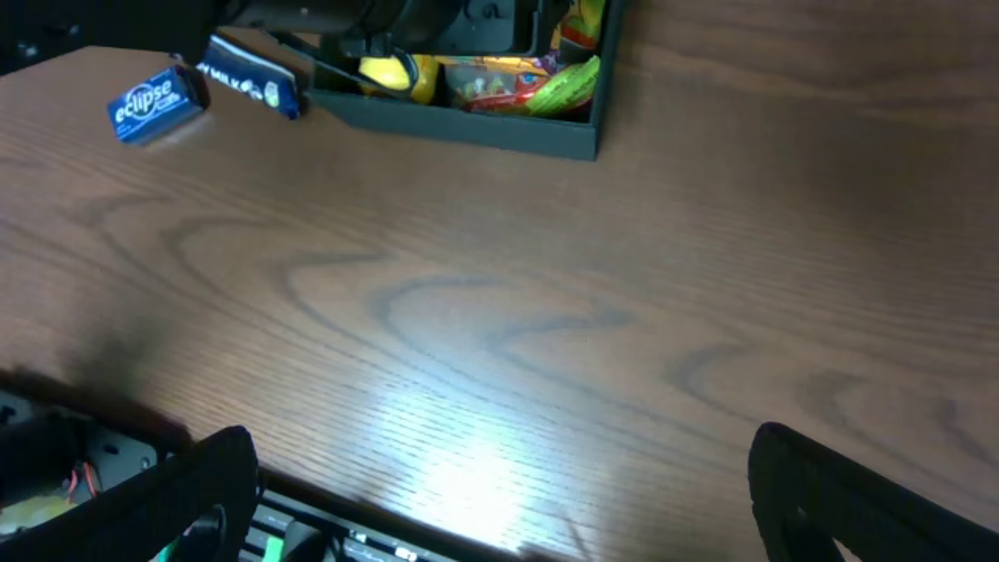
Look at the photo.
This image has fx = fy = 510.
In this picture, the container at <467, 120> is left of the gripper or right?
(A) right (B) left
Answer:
(B) left
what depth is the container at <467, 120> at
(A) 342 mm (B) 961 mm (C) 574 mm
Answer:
(A) 342 mm
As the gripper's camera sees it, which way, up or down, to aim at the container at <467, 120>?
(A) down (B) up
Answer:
(B) up
